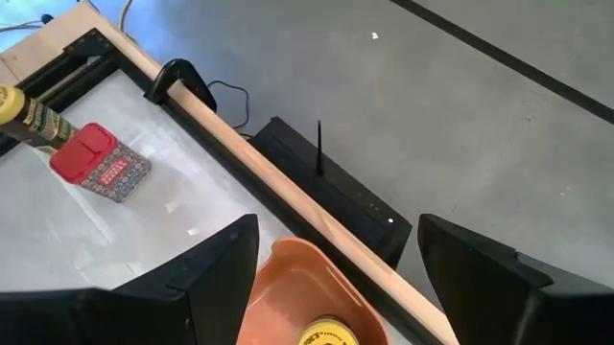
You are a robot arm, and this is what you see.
Does a leftward nudge carry the yellow lid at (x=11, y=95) toward the centre or away from the centre of the image? Away from the centre
Suppose the yellow-lidded jar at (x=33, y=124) stays put and the gripper edges right from the camera's view. Does the gap between them shrink? No
Should the gripper head right in the camera's view if it wants to get sideways closer to the yellow lid? No
Sliding the camera sideways to get the yellow-lidded jar out of the shot quickest, which way should it move, right or left? Right
